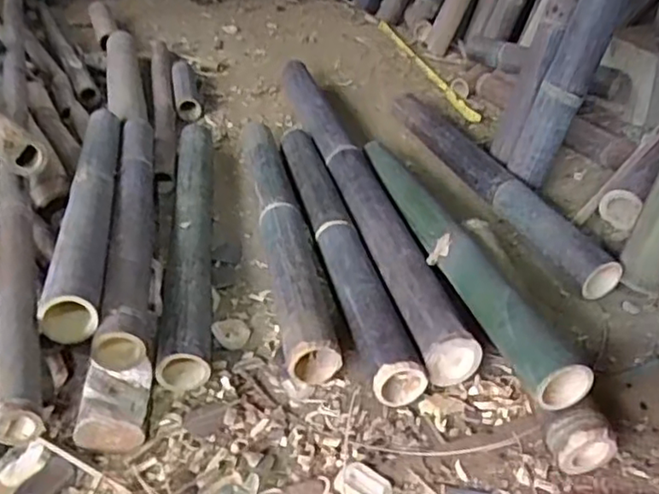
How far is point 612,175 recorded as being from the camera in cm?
110.0

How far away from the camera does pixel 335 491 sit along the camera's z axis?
64.3cm

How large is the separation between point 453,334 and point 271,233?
33.5cm

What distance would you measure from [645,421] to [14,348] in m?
0.668

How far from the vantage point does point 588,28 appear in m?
1.002

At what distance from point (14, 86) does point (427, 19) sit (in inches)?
43.19

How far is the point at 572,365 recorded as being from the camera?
0.620 m

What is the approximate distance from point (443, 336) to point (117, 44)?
122.3cm

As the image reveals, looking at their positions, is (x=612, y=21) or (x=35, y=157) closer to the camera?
(x=35, y=157)

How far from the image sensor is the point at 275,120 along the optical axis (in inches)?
54.67

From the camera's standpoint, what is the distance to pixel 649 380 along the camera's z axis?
749 mm

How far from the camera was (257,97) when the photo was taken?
4.996 feet

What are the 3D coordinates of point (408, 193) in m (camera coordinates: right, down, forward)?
(0.123, -0.083, 0.990)

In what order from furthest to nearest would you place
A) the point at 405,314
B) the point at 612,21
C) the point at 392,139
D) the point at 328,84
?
1. the point at 328,84
2. the point at 392,139
3. the point at 612,21
4. the point at 405,314

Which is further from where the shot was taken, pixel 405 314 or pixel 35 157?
pixel 35 157

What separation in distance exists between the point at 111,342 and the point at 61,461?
0.130 metres

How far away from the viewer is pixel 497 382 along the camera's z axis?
757 mm

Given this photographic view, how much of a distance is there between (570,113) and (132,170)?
0.705 m

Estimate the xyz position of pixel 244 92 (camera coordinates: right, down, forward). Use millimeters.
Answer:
(-200, -366, 1543)

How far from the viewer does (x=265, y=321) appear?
868 millimetres

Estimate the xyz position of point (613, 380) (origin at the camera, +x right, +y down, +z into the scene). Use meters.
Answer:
(0.341, 0.160, 0.752)

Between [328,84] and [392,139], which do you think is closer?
[392,139]

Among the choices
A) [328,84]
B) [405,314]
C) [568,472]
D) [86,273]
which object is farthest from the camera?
[328,84]
